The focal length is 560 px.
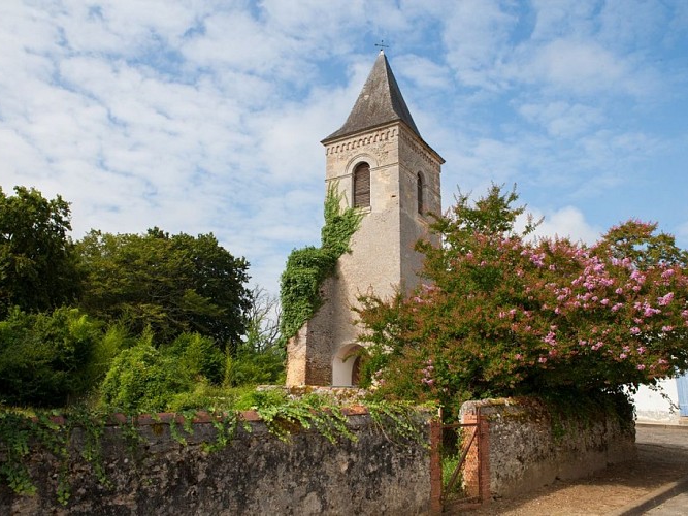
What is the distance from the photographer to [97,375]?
55.1 feet

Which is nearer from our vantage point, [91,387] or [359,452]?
[359,452]

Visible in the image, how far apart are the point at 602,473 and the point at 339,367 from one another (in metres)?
12.6

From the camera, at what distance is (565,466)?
9.32 metres

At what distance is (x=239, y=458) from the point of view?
4697 mm

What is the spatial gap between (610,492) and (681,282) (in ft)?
11.4

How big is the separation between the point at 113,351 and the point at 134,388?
478 centimetres

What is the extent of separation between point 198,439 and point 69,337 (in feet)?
42.4

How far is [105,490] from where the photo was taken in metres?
3.86

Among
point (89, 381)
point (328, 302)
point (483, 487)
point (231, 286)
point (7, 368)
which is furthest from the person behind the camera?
point (231, 286)

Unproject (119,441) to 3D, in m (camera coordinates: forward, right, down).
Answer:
(3.96, -1.58, 1.29)

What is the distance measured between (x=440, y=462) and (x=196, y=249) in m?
27.5

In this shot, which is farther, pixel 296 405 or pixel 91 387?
pixel 91 387

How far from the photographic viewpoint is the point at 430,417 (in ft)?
22.6

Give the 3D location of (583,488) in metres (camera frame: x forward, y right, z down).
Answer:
(8.79, 3.71, 3.58)

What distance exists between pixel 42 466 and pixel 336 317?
741 inches

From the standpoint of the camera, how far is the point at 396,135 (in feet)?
75.3

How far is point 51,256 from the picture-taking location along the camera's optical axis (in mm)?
21839

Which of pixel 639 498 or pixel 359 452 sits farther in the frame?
pixel 639 498

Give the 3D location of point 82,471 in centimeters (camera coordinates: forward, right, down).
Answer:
(376, -175, 142)

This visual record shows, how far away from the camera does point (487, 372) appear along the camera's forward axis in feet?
27.7

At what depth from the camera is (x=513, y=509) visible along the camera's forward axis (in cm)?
725

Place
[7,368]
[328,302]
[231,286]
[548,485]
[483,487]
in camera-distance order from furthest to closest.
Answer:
1. [231,286]
2. [328,302]
3. [7,368]
4. [548,485]
5. [483,487]
